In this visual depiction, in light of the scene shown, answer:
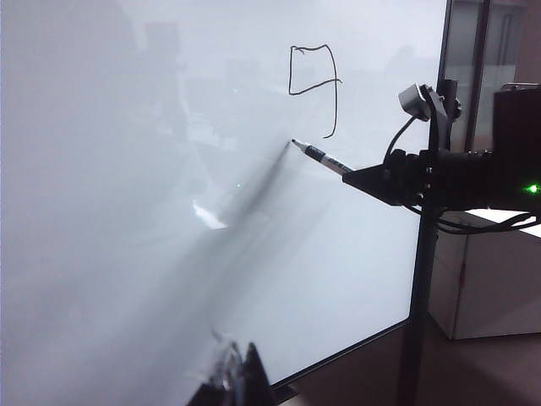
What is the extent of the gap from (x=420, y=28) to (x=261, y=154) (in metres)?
0.338

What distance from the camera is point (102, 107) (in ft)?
1.212

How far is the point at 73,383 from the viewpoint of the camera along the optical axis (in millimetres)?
439

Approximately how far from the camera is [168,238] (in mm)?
453

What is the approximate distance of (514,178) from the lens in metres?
0.343

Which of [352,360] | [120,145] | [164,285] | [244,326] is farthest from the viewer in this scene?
[352,360]

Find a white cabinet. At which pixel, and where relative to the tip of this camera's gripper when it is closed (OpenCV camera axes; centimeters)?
(490, 288), offset (88.9, 31.3, 150.0)

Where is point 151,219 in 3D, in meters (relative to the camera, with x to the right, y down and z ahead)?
(-0.142, 0.017, 0.434)

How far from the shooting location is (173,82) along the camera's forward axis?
0.404 m

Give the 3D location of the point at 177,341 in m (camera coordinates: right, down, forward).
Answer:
(-0.130, 0.179, 0.503)

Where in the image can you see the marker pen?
[323,157]

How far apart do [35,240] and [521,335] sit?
1.978 meters

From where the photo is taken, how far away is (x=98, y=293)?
0.425 meters

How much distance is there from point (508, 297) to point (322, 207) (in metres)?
1.421

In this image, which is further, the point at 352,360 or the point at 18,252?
the point at 352,360

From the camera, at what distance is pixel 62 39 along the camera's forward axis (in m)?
0.332

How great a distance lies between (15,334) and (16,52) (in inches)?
10.75

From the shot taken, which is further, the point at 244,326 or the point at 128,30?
the point at 244,326

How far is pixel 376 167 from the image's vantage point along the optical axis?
1.331 ft
